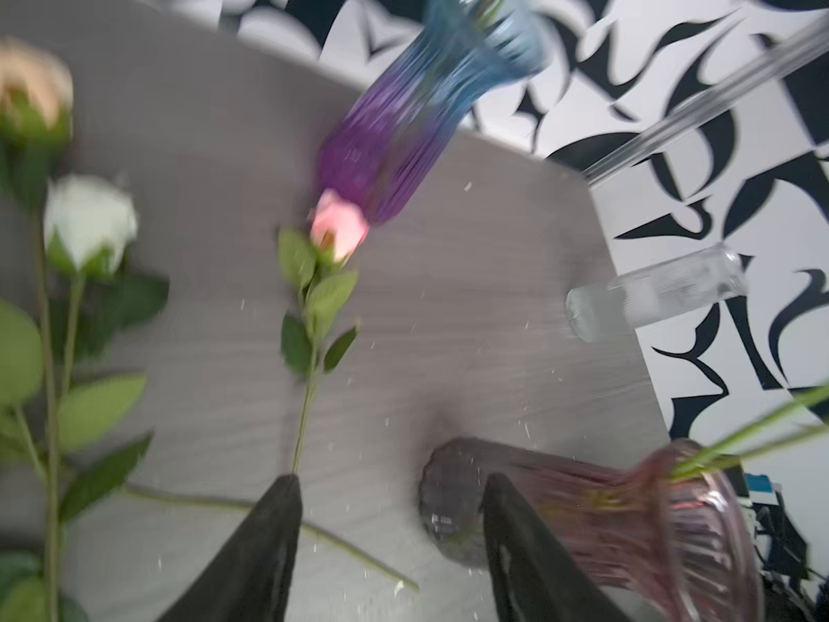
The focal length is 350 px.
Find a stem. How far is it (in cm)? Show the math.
Location: (18, 409)
Edge pixels: (16, 406), (43, 481)
Span in the image = sqrt((43 - 16)**2 + (481 - 406)**2) = 80 px
Physical span ~ 4.4 cm
Distance from the camera = focal length * physical span / span in the image = 350 * 4.4 / 80 = 19.3 cm
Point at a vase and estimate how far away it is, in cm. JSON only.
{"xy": [654, 535], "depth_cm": 17.9}
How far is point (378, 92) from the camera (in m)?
0.29
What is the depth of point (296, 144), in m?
0.38
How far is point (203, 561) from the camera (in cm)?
23.9
